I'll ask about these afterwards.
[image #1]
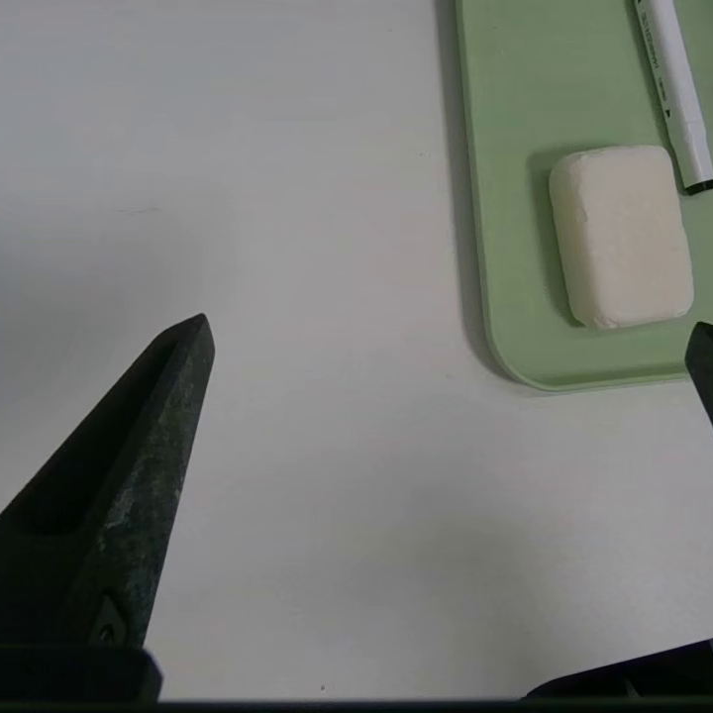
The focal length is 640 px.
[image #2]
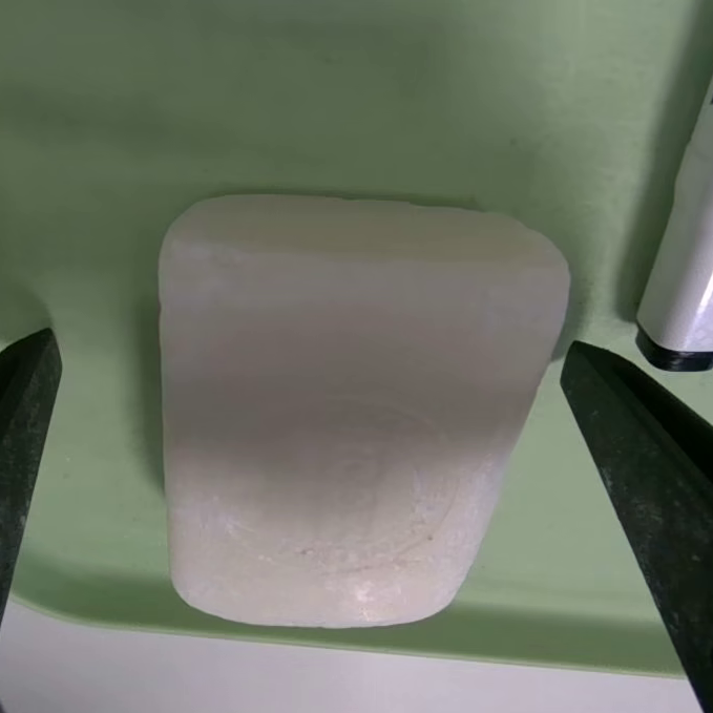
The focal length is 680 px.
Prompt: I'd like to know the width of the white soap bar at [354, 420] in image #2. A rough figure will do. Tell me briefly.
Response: Maybe 6 cm.

